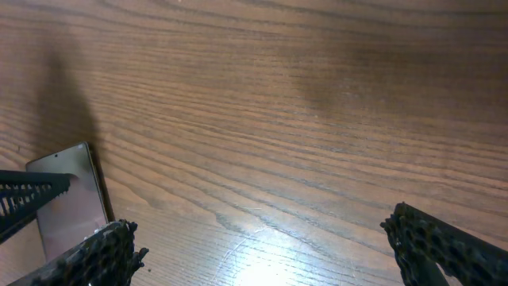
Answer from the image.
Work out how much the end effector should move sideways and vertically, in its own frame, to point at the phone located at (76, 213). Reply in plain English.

It's 20.2 cm to the left and 12.5 cm down.

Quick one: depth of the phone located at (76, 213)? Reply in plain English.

29.2 cm from the camera.

